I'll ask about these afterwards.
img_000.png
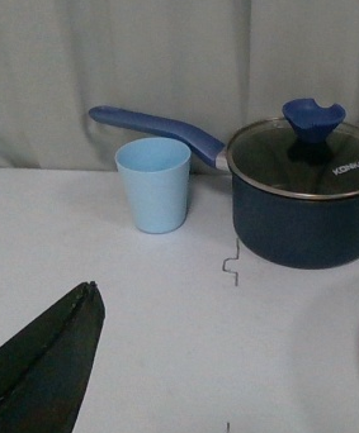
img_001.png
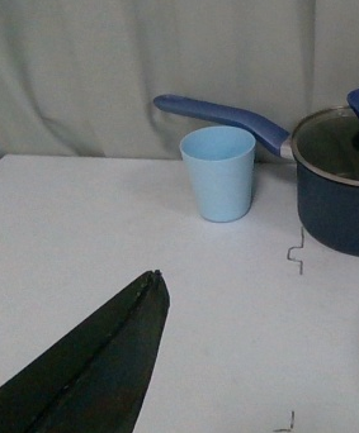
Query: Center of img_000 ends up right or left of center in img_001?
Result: Right.
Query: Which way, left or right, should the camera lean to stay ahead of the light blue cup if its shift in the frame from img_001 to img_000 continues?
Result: Left.
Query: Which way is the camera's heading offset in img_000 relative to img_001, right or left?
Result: Right.
